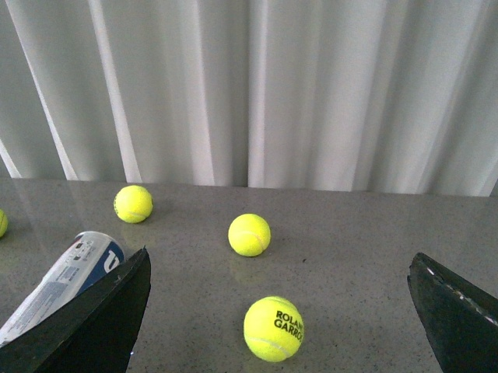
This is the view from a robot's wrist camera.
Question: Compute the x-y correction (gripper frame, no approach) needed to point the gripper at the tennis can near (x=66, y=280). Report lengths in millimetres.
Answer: Left 226 millimetres, down 207 millimetres.

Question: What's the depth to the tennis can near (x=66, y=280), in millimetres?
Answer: 365 millimetres.

